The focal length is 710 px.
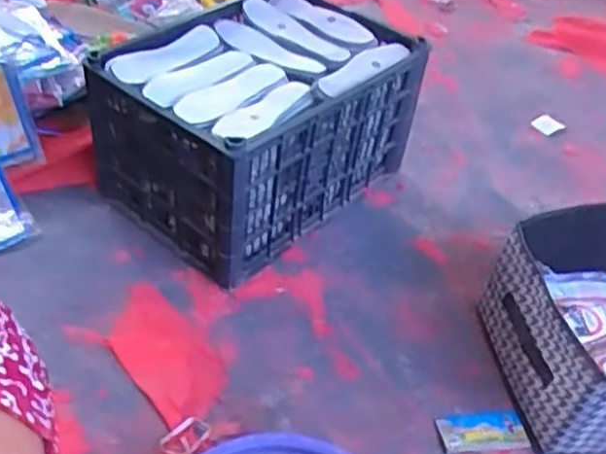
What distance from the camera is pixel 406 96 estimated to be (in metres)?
1.28

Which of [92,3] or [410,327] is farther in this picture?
[92,3]

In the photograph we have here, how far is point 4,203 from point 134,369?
0.45 metres

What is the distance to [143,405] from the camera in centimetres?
98.4

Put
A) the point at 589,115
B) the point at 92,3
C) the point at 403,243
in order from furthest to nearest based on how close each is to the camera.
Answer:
the point at 92,3 → the point at 589,115 → the point at 403,243

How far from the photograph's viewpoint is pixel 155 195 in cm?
119.7

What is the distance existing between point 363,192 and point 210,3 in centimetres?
60.9

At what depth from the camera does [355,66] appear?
3.870 feet

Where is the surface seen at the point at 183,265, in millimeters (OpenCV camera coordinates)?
(-202, 66, 1196)

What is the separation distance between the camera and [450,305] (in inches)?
46.95

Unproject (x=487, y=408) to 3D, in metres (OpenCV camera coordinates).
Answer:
(0.264, 0.260, 1.026)

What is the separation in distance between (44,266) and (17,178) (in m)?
0.25

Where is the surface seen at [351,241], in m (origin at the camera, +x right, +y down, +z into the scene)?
(0.088, 0.026, 1.293)

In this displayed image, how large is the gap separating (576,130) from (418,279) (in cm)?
62.0

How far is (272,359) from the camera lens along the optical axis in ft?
3.42

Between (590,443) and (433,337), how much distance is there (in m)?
0.28

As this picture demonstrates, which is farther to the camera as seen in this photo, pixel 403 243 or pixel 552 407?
pixel 403 243

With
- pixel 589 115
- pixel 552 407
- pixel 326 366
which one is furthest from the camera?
pixel 589 115

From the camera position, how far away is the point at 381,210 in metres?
1.35

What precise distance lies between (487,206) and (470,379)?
0.43m

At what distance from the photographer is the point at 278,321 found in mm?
1099

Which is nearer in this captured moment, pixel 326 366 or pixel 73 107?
pixel 326 366

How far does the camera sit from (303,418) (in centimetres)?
100.1
